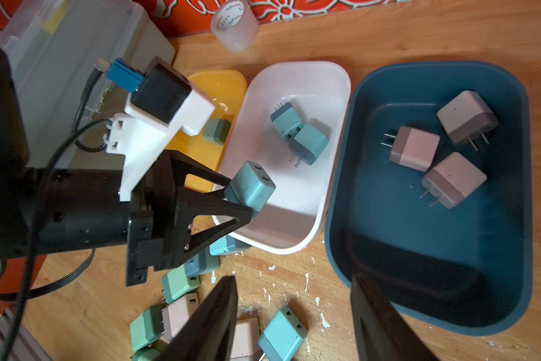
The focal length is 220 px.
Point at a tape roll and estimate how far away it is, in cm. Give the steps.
Position in the image: (234, 22)
Edge pixels: (222, 4), (249, 45)
Apparent span = √((249 − 222)² + (45 − 4)²) = 49 px
Real span ≈ 10.9 cm
Depth = focal length × real span / apparent span = 220 × 10.9 / 49 = 48.9 cm
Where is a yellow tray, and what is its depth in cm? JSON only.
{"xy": [222, 88], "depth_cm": 42.7}
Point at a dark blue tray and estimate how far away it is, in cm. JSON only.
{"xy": [425, 243], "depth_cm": 24.9}
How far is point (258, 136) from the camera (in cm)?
37.1
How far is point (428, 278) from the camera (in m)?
0.238
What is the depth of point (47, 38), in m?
0.362
